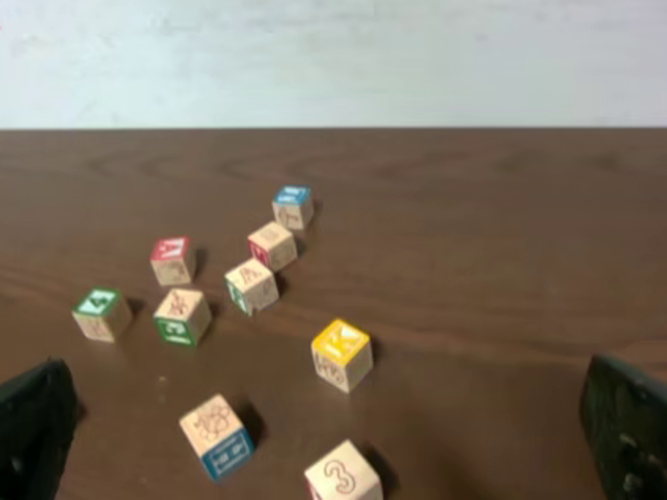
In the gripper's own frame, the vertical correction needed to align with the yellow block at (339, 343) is 15 cm down.
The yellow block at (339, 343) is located 25 cm from the end effector's fingertips.
